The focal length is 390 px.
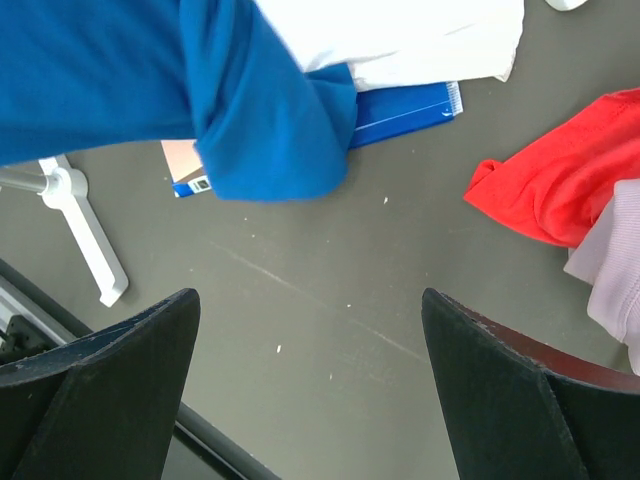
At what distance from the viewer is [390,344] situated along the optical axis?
0.364 metres

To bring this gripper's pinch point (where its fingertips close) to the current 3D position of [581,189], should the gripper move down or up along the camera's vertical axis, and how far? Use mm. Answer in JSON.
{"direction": "up", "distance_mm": 59}

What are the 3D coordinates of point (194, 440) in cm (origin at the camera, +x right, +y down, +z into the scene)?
(-14.5, 22.8, 44.9)

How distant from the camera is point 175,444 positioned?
451 millimetres

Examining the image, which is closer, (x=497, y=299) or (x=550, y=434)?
(x=550, y=434)

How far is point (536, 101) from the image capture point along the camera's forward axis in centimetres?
32.7

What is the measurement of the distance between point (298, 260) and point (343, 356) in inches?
4.15

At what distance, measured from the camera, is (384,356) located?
365 millimetres

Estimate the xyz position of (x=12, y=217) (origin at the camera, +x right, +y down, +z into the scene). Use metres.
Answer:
(-0.476, -0.040, 0.600)

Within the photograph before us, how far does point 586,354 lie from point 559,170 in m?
0.146

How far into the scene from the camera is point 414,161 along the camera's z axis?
365mm

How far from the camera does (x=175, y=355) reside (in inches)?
4.80

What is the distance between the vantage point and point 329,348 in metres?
0.387

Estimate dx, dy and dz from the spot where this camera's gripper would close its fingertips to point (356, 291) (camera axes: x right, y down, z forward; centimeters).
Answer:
(3.9, 2.6, 23.0)

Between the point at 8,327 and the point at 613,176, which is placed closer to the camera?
the point at 613,176

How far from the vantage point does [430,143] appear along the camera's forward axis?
1.181ft

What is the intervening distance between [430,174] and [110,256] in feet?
1.318

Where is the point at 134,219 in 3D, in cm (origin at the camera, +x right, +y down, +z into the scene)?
(-23.7, -3.0, 49.8)

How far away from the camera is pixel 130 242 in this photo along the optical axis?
498mm

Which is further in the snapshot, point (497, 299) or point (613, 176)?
point (497, 299)

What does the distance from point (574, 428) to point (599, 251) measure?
239 mm

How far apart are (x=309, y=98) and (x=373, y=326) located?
8.31 inches

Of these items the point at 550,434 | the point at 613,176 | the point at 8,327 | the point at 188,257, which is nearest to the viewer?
the point at 550,434

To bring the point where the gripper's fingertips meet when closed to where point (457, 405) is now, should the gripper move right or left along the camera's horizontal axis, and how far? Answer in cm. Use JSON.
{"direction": "right", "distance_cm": 4.4}

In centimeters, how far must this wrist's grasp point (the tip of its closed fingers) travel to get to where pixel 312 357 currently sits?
26.2

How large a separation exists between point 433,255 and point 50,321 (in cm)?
53.0

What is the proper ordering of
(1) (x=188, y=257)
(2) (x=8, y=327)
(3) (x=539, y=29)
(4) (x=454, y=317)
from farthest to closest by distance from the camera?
(2) (x=8, y=327), (1) (x=188, y=257), (3) (x=539, y=29), (4) (x=454, y=317)
